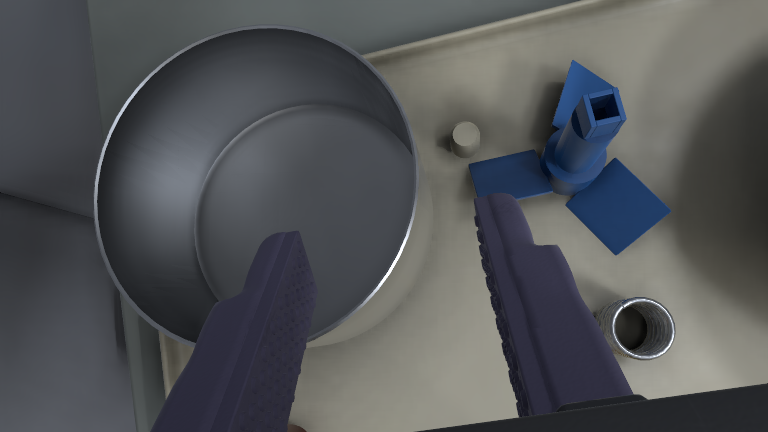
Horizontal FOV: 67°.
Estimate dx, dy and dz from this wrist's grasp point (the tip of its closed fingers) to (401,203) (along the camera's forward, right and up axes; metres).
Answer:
(0.106, 0.006, 0.014)

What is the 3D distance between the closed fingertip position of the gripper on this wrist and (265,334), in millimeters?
50

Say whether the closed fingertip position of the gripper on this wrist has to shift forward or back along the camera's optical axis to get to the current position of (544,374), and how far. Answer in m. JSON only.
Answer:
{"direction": "back", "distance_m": 0.066}

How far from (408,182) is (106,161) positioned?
122 millimetres

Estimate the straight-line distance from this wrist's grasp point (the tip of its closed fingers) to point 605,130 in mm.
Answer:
84

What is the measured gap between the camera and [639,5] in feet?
0.852

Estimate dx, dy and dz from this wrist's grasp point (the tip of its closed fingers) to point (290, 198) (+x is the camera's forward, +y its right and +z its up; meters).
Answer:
(0.114, -0.045, 0.016)

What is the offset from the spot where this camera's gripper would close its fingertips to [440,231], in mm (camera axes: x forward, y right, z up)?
(103, 23, 1)

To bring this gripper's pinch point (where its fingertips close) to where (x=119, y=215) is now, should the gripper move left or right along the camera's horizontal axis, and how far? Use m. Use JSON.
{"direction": "left", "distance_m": 0.099}

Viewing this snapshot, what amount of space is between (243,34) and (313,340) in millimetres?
110

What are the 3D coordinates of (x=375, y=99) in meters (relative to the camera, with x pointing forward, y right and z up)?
(0.230, -0.003, 0.046)

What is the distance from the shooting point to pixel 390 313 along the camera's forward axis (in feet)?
0.816

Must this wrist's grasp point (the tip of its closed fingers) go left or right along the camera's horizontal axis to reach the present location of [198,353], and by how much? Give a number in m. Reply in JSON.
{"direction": "left", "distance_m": 0.037}

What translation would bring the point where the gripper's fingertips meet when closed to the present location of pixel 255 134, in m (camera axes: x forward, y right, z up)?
(0.122, -0.063, 0.047)

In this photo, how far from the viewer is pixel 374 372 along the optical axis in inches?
9.78

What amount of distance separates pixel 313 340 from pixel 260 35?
0.109 metres

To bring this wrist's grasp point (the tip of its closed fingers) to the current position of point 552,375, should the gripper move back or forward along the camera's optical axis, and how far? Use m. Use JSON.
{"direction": "back", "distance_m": 0.068}

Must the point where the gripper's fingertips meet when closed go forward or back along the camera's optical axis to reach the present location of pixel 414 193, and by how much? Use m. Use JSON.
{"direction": "forward", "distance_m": 0.030}

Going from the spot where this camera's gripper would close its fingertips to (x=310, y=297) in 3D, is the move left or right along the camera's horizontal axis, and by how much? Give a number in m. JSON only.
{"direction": "left", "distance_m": 0.021}

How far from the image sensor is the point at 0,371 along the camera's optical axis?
2.421ft
